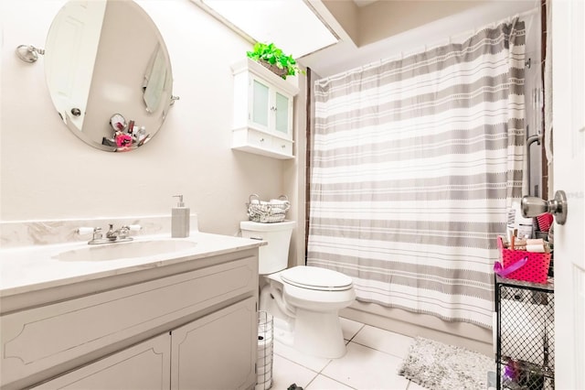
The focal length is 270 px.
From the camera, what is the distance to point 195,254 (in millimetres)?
946

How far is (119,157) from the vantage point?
1.31 meters

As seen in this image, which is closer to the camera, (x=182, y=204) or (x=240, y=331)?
(x=240, y=331)

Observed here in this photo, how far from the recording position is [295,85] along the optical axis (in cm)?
229

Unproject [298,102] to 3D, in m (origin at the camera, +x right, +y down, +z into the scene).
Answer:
(0.05, -0.79, 2.31)

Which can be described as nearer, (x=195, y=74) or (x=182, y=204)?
(x=182, y=204)

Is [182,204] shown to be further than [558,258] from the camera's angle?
Yes

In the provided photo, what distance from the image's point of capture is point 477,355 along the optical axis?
161 cm

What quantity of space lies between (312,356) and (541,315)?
3.73 ft

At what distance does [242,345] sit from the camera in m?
1.16

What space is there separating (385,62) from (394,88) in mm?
216

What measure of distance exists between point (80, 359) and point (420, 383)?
4.88 feet

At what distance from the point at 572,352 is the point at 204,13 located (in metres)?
2.15

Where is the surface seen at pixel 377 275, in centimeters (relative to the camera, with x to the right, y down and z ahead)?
(62, 59, 198)

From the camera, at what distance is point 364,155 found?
2086 millimetres

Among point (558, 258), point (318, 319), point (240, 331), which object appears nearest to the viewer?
point (558, 258)

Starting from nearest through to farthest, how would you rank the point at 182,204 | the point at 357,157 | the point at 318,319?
the point at 182,204 < the point at 318,319 < the point at 357,157

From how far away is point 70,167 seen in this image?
1157 mm

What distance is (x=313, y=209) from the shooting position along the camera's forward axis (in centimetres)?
231

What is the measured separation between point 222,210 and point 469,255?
5.23ft

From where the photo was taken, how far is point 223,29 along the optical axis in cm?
183

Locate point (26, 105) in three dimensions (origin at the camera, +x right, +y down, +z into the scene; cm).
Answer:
(-104, -35, 105)

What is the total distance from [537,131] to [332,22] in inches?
57.6
